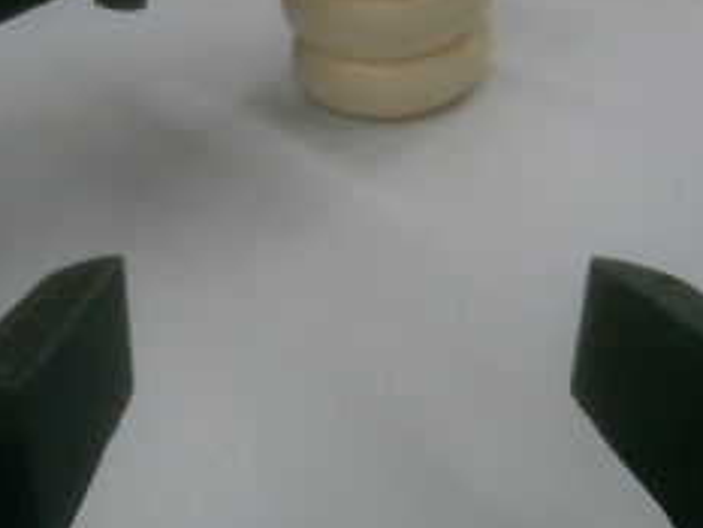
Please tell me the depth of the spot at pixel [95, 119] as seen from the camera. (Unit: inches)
Close to 14.0 inches.

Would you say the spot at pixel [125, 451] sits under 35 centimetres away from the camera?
yes

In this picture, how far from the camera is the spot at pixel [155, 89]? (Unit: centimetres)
I'd estimate 37.3 centimetres.

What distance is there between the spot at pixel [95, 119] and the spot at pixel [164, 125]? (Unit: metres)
About 0.045 metres apart.

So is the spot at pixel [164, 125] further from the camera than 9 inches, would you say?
yes

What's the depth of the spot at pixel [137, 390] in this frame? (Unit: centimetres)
22.9 centimetres.

